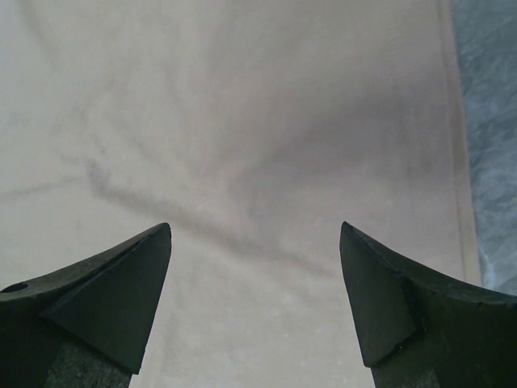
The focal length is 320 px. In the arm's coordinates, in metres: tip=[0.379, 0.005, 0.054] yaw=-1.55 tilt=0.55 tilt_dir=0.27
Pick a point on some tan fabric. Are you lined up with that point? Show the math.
Tan fabric: pixel (250, 124)
Going straight down, the gripper lands at: (268, 198)
Error right in the picture ≈ -0.009 m
Error up in the picture ≈ 0.044 m
Picture right, in the arm's axes = (cos(yaw), sin(yaw)) = (cos(-1.55), sin(-1.55)) = (0.021, -1.000)
Picture up, in the arm's axes = (-sin(yaw), cos(yaw)) = (1.000, 0.021)
Move = error right × picture right + error up × picture up = -0.009 × (0.021, -1.000) + 0.044 × (1.000, 0.021) = (0.044, 0.010) m
New position = tip + move = (0.379, 0.005) + (0.044, 0.010) = (0.423, 0.015) m
Distance to move = √(0.044² + 0.010²) = 0.045 m
Lined up (within 0.02 m)? 0.045 ≥ 0.02, so no
